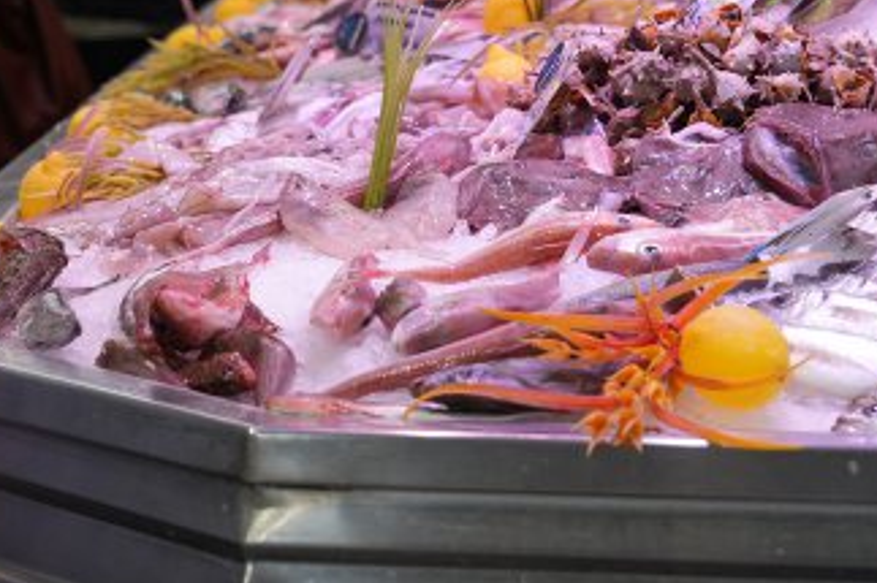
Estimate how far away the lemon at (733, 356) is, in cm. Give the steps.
Endpoints: (677, 357), (791, 357)
True size ≈ 8.3 cm
Size in pixels = 791 - 677 = 114 px
Focal length ≈ 2350 px
Distance = focal length · true size / size in pixels = 2350 · 8.3 / 114 = 171.1 cm
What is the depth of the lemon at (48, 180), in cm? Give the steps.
Endpoints: (57, 151), (34, 218)
True size ≈ 7.5 cm
Size in pixels = √((57 - 34)² + (218 - 151)²) = 71 px
Distance = focal length · true size / size in pixels = 2350 · 7.5 / 71 = 248.2 cm
